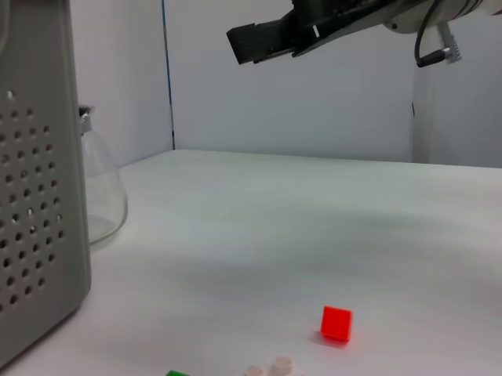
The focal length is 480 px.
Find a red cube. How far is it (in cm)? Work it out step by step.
Pixel: (337, 319)
Endpoints: (322, 321), (351, 326)
Span in pixels = √((351 − 322)² + (326 − 321)²) = 29 px
Actual span ≈ 1.6 cm
Depth = focal length × actual span / span in pixels = 480 × 1.6 / 29 = 26.5 cm
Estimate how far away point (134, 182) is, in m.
0.637
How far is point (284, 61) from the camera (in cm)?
74.5
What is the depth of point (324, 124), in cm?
75.4
